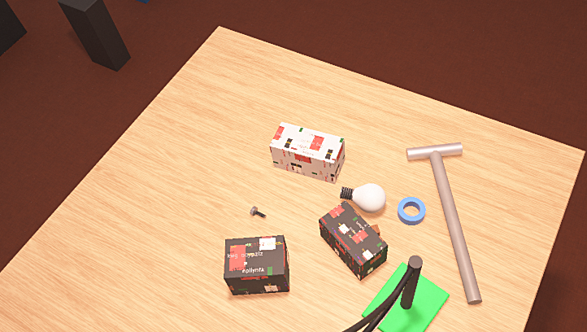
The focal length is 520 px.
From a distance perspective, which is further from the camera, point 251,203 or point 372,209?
point 251,203

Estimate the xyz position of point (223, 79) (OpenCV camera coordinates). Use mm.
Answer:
(-172, -212, 1278)

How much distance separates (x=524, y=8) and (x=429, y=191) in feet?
6.073

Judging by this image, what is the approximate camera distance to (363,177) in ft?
3.562

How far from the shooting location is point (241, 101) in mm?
1233

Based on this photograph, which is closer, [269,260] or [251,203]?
[269,260]

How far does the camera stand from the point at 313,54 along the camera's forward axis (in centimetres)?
247.7

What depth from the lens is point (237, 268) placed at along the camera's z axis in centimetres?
91.1

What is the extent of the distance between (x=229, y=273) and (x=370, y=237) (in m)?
0.255

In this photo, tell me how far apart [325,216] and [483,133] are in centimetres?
40.9

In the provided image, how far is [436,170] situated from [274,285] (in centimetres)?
39.6

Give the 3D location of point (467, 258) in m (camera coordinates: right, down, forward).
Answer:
(0.312, 0.165, 0.944)

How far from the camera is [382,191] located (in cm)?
100.8

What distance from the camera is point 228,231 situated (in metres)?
1.049

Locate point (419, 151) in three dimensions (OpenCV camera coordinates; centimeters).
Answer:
(25.7, -2.9, 107.6)

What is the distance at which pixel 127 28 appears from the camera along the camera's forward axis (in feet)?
8.904

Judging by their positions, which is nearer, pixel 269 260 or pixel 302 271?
pixel 269 260

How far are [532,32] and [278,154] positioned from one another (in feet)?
6.075

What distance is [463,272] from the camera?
36.76 inches

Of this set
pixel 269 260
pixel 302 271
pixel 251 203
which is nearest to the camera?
pixel 269 260

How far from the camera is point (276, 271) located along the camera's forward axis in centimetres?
90.1

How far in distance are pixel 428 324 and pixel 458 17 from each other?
1.971 meters

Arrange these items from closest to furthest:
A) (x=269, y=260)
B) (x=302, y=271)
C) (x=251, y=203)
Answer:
(x=269, y=260) → (x=302, y=271) → (x=251, y=203)
